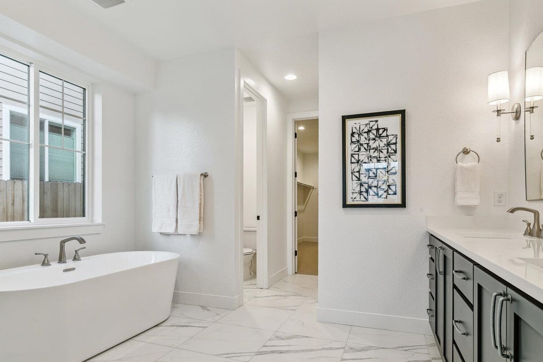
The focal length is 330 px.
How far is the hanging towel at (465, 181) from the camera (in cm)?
248.0
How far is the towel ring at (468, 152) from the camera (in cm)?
253.1
